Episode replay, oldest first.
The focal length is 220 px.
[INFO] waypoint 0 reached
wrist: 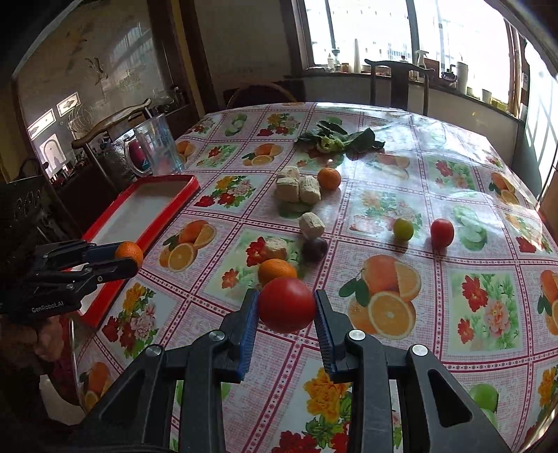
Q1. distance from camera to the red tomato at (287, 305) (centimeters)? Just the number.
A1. 10.0

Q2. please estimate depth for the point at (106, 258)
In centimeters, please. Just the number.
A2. 16.0

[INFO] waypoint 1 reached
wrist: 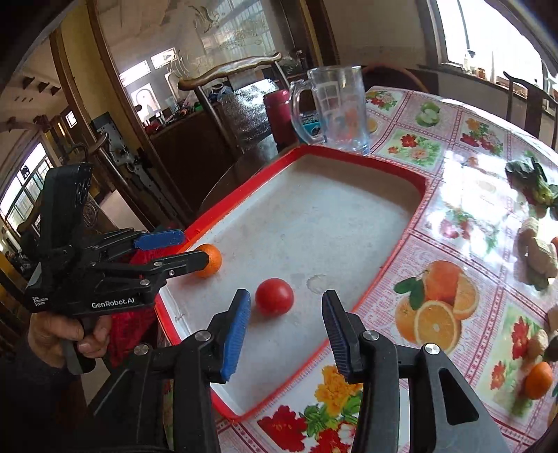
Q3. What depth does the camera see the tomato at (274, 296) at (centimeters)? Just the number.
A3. 16.4

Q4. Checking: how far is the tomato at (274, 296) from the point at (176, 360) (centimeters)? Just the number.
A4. 10.7

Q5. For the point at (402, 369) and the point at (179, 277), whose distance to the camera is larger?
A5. point at (179, 277)

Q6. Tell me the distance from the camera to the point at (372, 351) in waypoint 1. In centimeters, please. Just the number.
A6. 6.8

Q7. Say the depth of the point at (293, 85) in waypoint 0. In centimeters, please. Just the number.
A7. 138.4

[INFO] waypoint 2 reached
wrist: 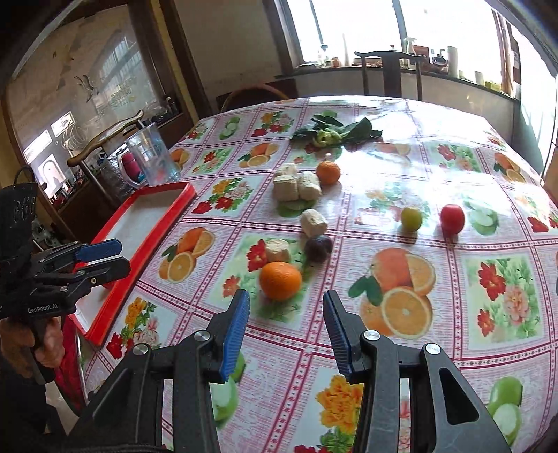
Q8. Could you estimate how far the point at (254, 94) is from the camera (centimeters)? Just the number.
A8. 150.3

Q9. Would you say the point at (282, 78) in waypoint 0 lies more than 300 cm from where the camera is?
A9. no

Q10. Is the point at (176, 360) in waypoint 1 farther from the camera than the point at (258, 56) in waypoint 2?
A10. no

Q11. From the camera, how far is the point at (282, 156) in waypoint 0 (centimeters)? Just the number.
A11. 39.7

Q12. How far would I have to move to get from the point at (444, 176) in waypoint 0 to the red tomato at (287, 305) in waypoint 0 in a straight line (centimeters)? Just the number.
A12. 35.9

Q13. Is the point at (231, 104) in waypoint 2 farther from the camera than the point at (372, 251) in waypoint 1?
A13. yes

